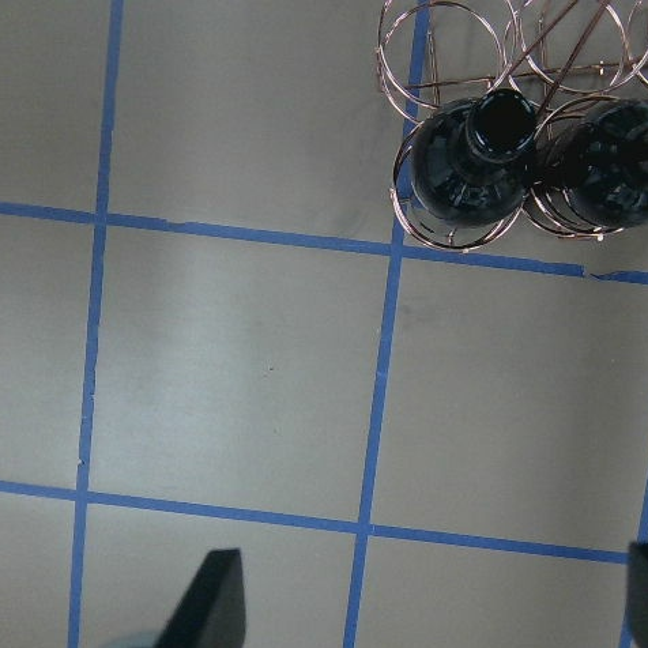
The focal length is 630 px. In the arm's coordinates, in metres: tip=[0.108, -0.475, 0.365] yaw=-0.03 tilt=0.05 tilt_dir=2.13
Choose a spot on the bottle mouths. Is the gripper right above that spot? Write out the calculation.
Bottle mouths: pixel (503, 125)
Where the gripper would land: (412, 374)
Gap right in the image ≈ 0.036 m
Gap up in the image ≈ 0.135 m
Image right, in the arm's axes = (cos(yaw), sin(yaw)) = (cos(-0.03), sin(-0.03)) = (1.000, -0.030)
Image up, in the arm's axes = (-sin(yaw), cos(yaw)) = (0.030, 1.000)
Move = gap right * image right + gap up * image up = 0.036 * (1.000, -0.030) + 0.135 * (0.030, 1.000) = (0.040, 0.134) m
New position = tip + move = (0.108, -0.475) + (0.040, 0.134) = (0.148, -0.341) m
Length of the move = sqrt(0.040^2 + 0.134^2) = 0.140 m
Lined up (within 0.02 m)? 0.140 >= 0.02, so no
